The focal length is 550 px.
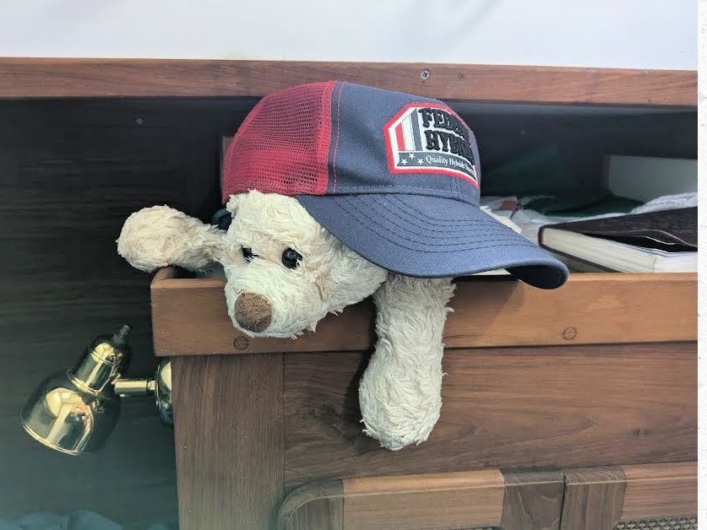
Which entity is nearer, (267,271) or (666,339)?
(267,271)

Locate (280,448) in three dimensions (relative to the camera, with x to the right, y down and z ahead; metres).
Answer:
(-0.07, 0.17, 0.50)

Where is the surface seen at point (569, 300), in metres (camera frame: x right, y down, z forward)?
(0.20, 0.03, 0.50)

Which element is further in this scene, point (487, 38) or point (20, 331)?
point (20, 331)

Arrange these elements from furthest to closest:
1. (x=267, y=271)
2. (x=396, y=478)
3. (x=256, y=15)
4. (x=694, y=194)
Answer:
(x=694, y=194) > (x=256, y=15) > (x=396, y=478) > (x=267, y=271)

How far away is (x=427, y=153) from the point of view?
1.44 ft

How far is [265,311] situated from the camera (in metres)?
0.39

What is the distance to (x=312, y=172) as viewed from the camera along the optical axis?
1.36 ft

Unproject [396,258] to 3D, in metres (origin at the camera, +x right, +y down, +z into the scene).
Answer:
(0.03, 0.00, 0.40)

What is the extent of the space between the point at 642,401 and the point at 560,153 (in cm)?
50

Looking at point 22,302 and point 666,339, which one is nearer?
point 666,339

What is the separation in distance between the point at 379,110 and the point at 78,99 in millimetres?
291

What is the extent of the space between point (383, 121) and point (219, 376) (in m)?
0.26

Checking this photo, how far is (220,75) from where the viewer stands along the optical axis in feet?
1.63

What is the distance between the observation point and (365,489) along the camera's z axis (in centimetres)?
51

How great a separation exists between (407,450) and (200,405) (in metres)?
0.20

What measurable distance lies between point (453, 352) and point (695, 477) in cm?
29

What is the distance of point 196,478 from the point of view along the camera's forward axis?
50 cm

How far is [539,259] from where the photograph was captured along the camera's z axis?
16.4 inches

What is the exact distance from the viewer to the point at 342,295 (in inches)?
17.1

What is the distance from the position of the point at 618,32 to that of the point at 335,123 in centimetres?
46

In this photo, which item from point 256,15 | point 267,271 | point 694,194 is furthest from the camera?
point 694,194

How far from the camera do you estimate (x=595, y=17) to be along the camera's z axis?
0.67m
